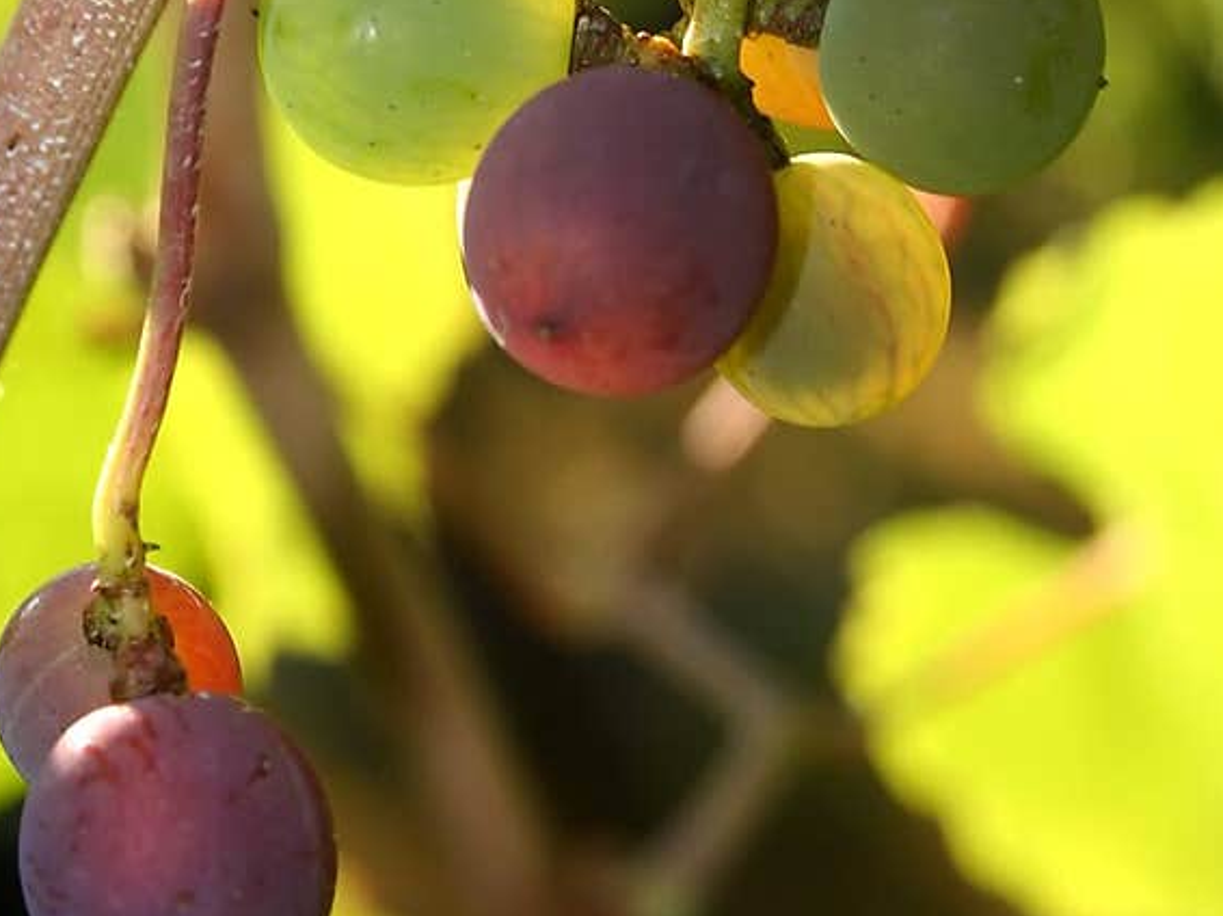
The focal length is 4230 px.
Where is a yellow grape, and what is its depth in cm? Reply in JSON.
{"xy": [845, 297], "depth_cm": 19.1}
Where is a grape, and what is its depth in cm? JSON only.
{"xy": [411, 24], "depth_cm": 18.8}
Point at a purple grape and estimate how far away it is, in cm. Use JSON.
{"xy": [178, 858], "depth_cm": 18.5}
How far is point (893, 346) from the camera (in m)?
0.192
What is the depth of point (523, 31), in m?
0.190
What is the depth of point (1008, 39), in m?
0.185
